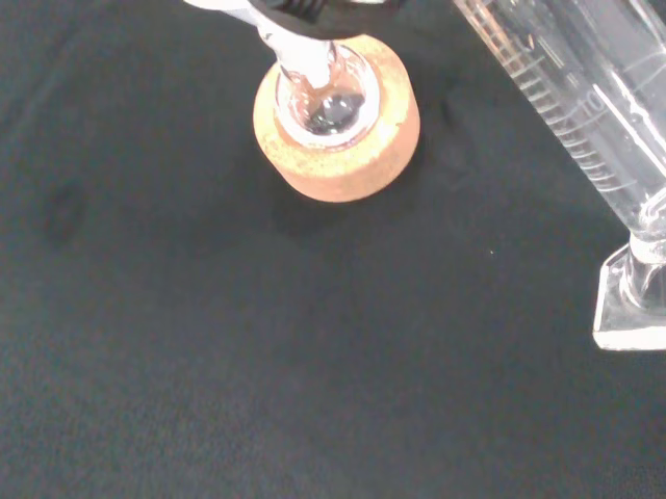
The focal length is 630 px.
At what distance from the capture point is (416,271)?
0.30 meters

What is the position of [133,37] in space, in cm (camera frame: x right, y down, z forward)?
(-12.5, -13.2, 39.7)

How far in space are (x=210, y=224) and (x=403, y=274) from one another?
0.11 metres

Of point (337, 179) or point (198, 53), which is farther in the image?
point (198, 53)

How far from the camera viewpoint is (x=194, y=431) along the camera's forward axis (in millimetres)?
305

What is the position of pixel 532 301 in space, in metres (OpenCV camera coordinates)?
(0.087, 0.023, 0.283)

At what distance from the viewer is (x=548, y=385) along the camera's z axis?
0.886 ft

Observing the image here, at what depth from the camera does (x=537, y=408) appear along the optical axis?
26.9 centimetres

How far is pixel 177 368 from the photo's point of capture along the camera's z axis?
0.32 meters

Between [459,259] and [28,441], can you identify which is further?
[28,441]

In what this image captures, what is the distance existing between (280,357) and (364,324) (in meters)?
0.04

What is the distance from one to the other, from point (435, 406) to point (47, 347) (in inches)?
8.19

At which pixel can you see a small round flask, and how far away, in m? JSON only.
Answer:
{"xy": [321, 99], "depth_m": 0.289}

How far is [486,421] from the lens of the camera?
0.894ft

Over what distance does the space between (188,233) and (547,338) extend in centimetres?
18.9

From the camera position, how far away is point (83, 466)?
315 mm

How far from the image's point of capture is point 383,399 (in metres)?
0.29
